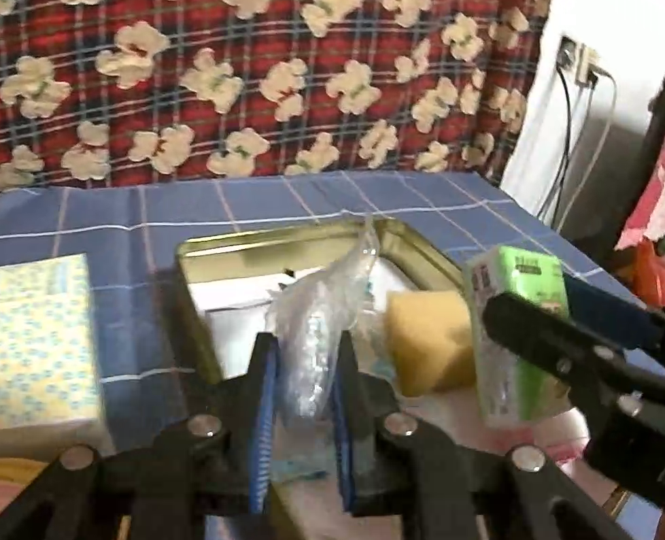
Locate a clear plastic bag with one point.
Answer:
[322, 319]

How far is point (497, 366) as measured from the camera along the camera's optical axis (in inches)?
5.55

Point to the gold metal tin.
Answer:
[247, 251]

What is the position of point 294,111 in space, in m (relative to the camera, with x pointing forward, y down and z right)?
(0.493, -0.197, -0.046)

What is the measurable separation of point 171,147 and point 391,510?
0.464 meters

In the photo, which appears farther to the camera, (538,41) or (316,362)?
(538,41)

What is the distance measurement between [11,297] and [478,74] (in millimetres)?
663

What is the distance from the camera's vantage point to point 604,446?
3.11 inches

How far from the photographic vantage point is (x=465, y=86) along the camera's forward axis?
1.913ft

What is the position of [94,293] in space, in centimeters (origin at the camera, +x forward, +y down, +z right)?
(28.2, 2.1, -18.2)

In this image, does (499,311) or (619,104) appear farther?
(619,104)

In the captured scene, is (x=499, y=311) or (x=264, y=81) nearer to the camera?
(x=499, y=311)

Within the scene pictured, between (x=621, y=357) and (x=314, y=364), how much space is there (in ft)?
0.299

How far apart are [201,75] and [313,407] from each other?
0.420 meters

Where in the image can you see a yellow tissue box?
[20,353]

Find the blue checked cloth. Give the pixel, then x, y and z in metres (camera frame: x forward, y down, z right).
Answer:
[43,224], at (0.335, -0.040, -0.282)

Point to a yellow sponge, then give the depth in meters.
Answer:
(428, 340), 0.250 meters

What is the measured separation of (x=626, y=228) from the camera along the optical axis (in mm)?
756

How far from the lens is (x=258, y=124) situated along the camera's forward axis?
481mm

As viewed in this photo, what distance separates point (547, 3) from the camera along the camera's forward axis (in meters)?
0.505

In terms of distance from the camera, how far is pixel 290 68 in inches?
17.83

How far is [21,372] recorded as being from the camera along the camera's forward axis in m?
0.152
